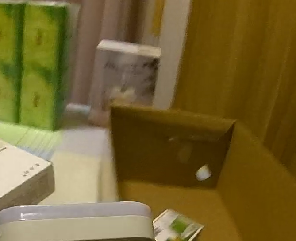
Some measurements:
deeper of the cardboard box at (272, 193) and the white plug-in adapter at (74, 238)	The cardboard box
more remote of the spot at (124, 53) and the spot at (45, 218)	The spot at (124, 53)
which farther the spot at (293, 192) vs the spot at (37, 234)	The spot at (293, 192)
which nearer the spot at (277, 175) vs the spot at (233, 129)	The spot at (277, 175)
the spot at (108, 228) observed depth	0.103 m
